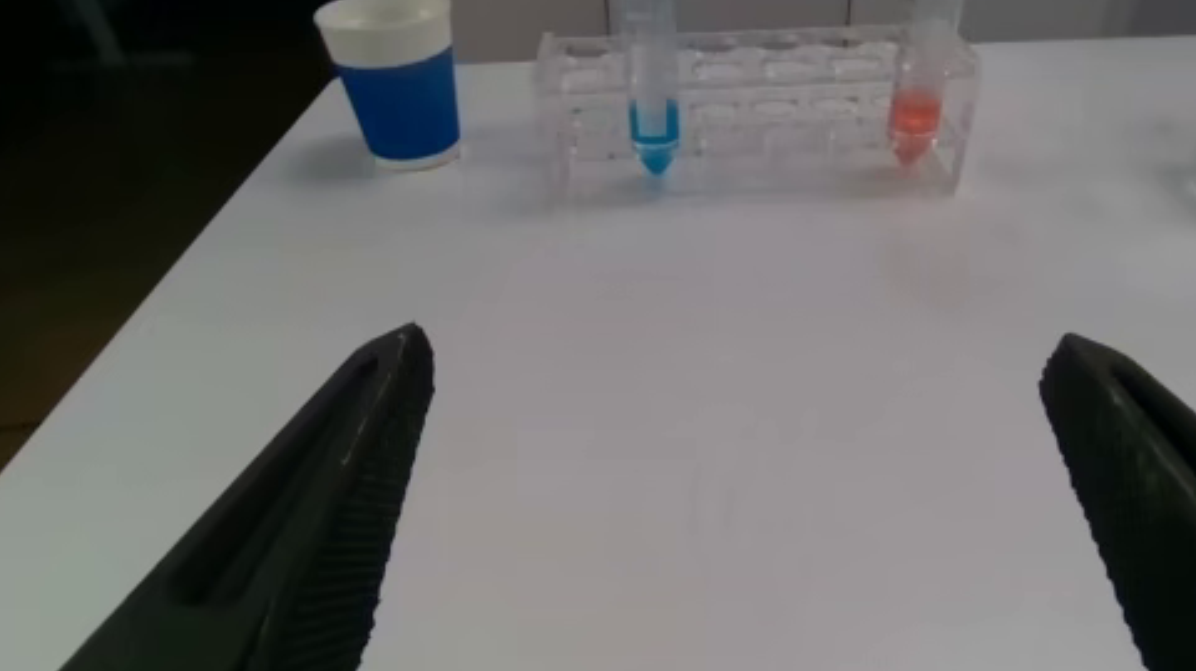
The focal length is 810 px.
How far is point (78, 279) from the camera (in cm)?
184.7
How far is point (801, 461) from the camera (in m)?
0.308
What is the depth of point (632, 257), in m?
0.420
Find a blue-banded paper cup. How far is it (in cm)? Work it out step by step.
Position in the image: (386, 90)
Opposite edges: (343, 82), (454, 75)
Apparent size = √((454 - 343)² + (82 - 75)²) = 111 px
Actual size ≈ 6.4 cm
Distance from the camera = focal length · actual size / apparent size = 810 · 6.4 / 111 = 46.7 cm
